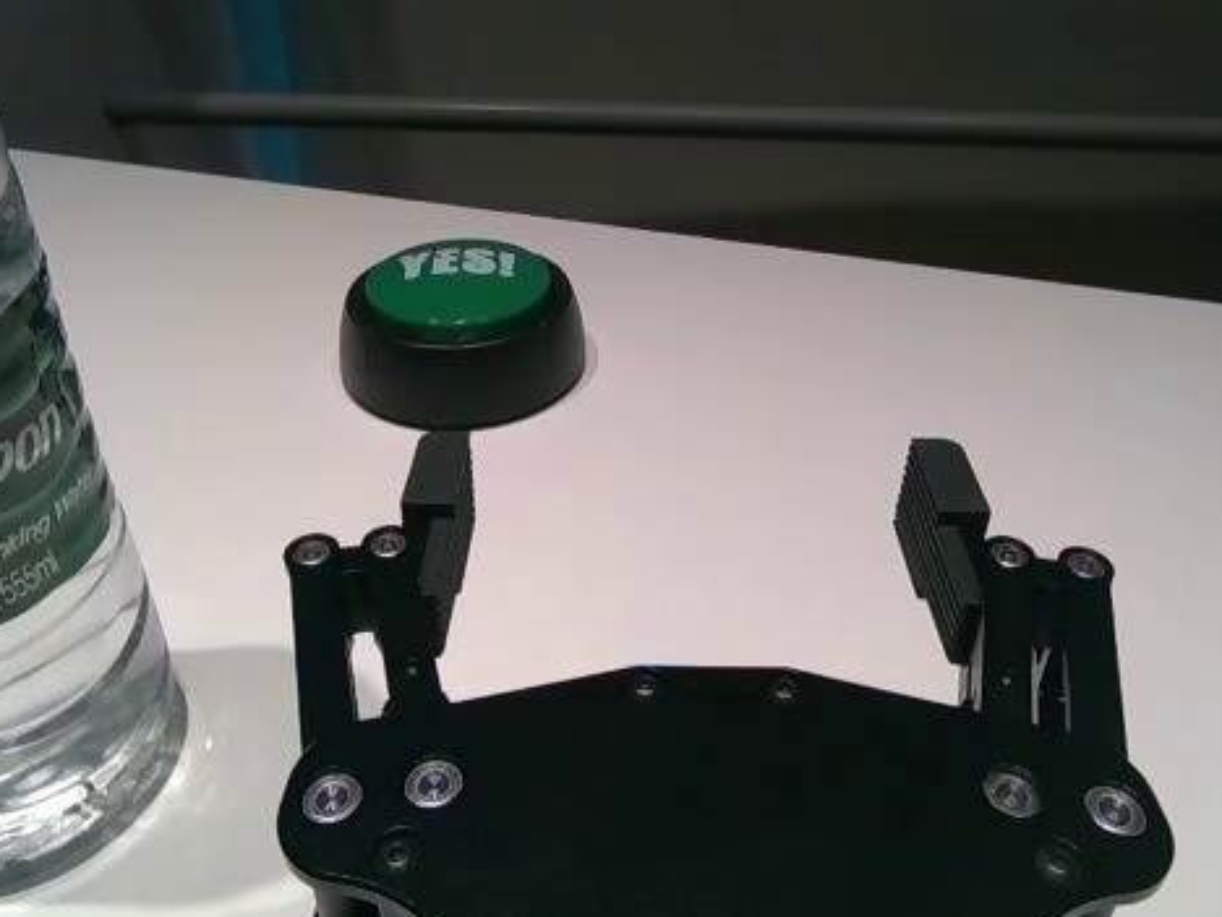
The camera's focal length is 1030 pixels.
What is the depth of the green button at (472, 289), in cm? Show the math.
Actual size: about 6.1 cm
Endpoints: (366, 289), (547, 289)
Size in pixels = 547 - 366 = 181 px
Distance = focal length * actual size / size in pixels = 1030 * 6.1 / 181 = 34.7 cm
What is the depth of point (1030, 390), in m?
0.367
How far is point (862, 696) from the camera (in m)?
0.117
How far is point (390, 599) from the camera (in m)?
0.136
